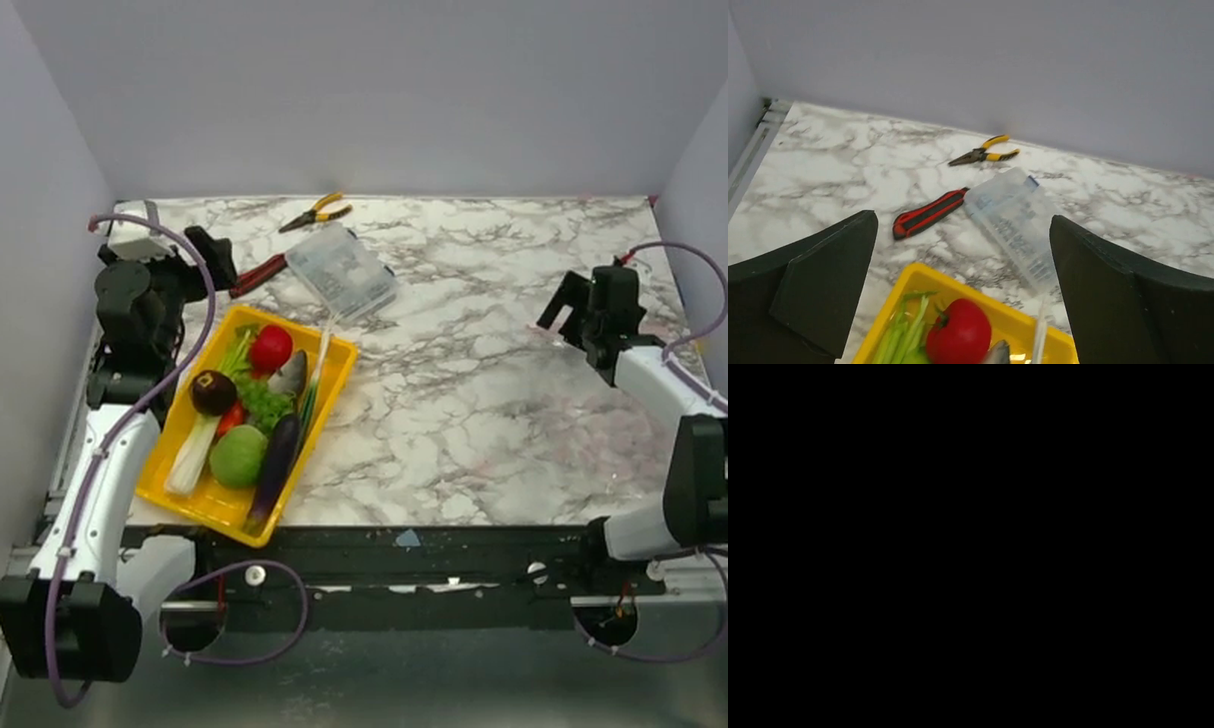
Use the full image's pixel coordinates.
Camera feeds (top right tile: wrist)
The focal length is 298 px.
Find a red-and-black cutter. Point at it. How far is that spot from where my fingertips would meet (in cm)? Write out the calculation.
Where the fingertips would meet: at (960, 223), depth: about 14.9 cm
Red-and-black cutter: at (929, 214), depth: about 48.4 cm
Forward = object depth - fingertip depth = 48.4 - 14.9 = 33.5 cm
Right of the fingertips: about -6.4 cm
Down from the fingertips: about 2.9 cm
Total distance = sqrt(forward^2 + right^2 + down^2) = sqrt(33.5^2 + (-6.4)^2 + 2.9^2) = 34.2 cm
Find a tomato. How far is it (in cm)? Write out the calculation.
Position in the image: (957, 334)
Opposite edges: (930, 331), (991, 331)
Size in the image = 991 - 930 = 61 px
Actual size: about 7.3 cm
Depth = focal length * actual size / size in the image = 298 * 7.3 / 61 = 35.7 cm
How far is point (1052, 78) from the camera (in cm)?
55.9
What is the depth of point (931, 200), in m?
0.52
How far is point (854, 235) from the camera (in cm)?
12.4
